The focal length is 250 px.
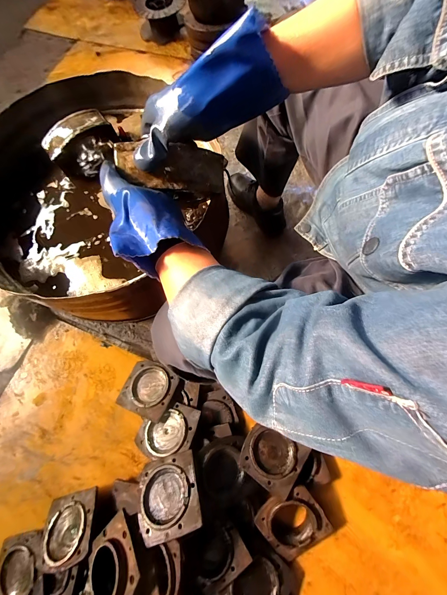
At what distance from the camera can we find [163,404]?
72.9 centimetres

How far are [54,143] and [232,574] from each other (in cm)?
111.9

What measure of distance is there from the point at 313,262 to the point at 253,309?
0.241 meters

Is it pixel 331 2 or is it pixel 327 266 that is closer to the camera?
pixel 331 2

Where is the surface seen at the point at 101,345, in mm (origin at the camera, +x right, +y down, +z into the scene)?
(-402, 159, 838)

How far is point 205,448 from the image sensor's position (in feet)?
2.213

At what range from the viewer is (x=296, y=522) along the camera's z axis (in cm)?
71.5

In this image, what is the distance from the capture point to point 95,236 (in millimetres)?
589

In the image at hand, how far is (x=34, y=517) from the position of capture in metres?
0.731

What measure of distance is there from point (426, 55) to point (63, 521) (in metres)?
1.112

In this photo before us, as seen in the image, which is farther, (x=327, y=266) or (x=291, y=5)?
(x=291, y=5)

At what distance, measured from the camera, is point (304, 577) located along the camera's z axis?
28.16 inches

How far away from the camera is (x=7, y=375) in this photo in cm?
84.7

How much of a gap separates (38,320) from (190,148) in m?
0.762

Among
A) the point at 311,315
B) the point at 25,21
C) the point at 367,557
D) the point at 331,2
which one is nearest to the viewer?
the point at 311,315

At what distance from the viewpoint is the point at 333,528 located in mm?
693

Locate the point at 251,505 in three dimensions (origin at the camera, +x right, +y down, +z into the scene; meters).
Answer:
(0.078, 0.580, 0.709)

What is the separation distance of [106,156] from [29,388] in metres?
0.757

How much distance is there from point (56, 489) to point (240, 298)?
2.985ft

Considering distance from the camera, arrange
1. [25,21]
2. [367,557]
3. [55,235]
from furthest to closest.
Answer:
1. [25,21]
2. [367,557]
3. [55,235]

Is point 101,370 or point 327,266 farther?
point 101,370

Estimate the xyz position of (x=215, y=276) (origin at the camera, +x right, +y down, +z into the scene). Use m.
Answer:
(-0.009, -0.022, 0.268)

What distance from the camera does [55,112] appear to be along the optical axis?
0.655 metres
